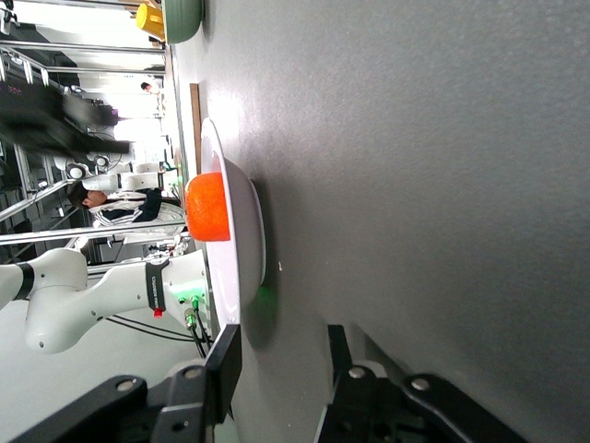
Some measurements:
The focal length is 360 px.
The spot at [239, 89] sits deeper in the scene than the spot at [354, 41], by 20.1 centimeters.
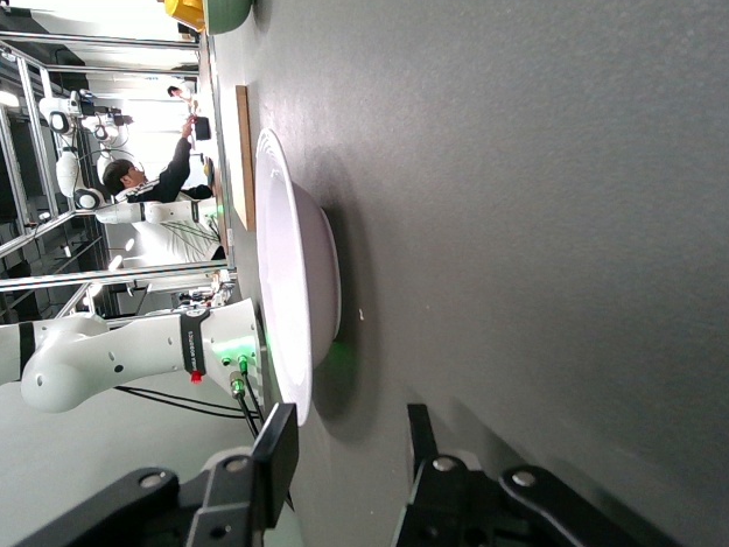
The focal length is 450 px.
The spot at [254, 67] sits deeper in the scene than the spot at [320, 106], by 28.0 centimeters.
